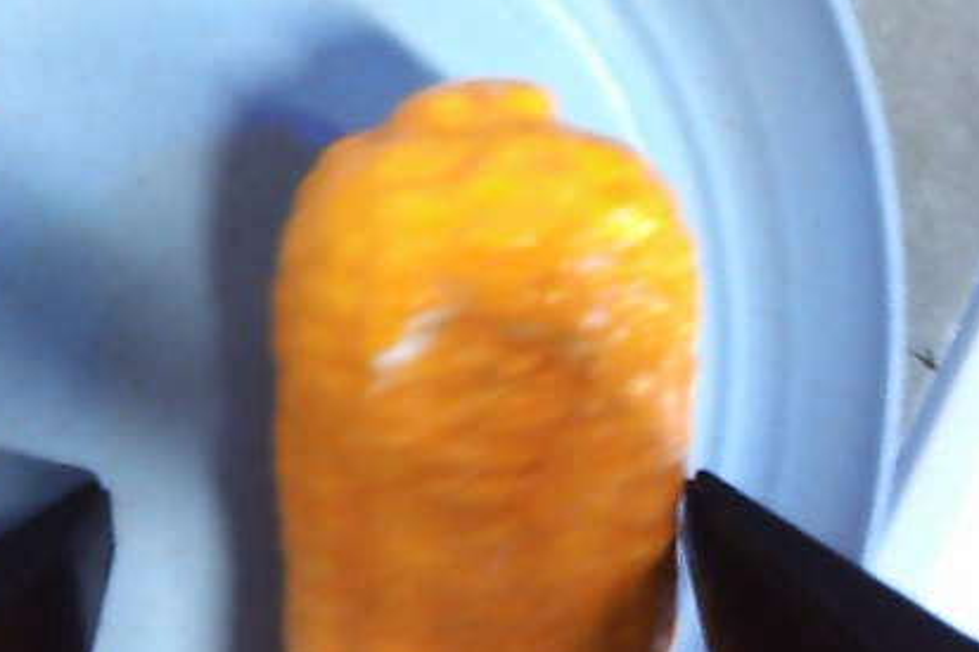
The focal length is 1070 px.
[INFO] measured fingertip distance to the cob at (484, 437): 0.020 meters
